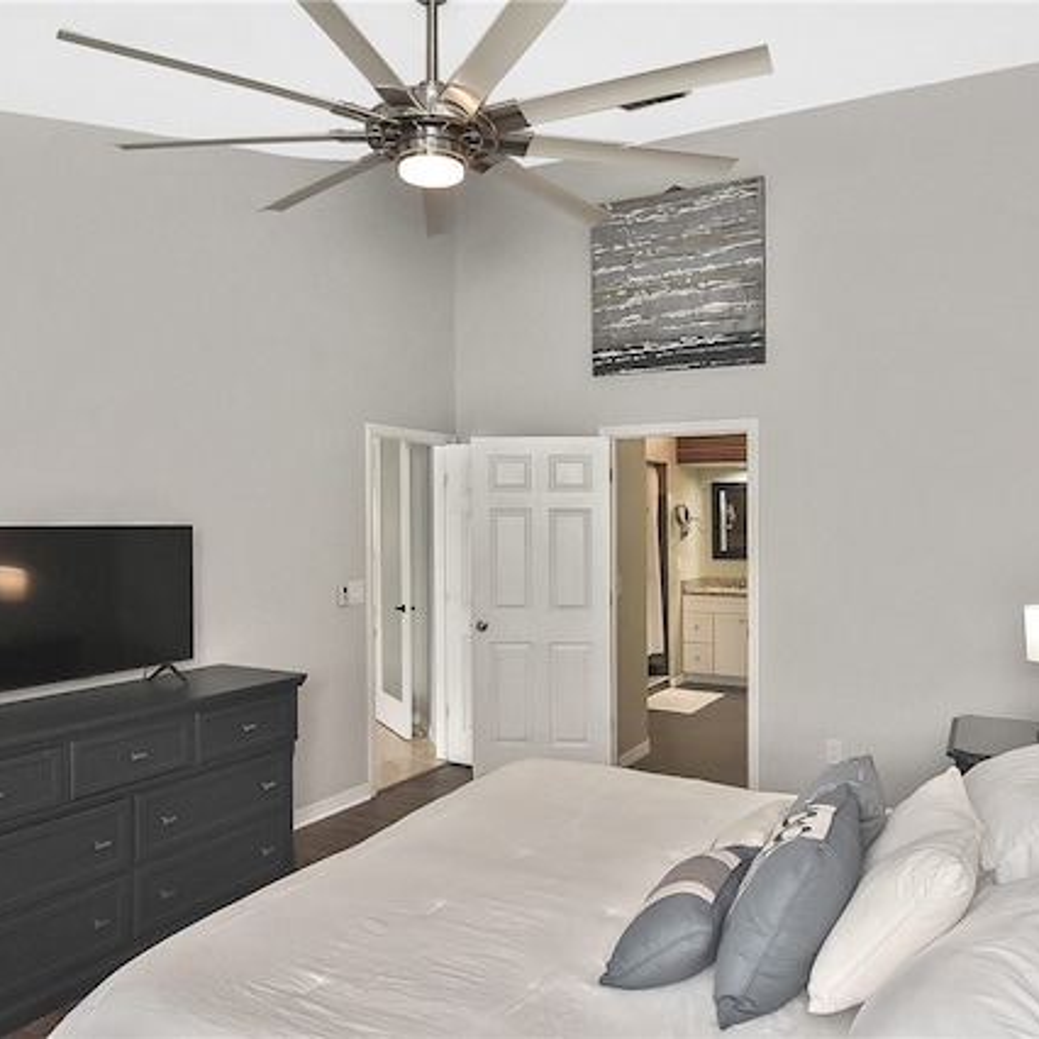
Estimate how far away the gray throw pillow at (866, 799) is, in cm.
221.5
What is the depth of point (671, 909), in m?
1.815
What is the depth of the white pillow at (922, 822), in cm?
205.1
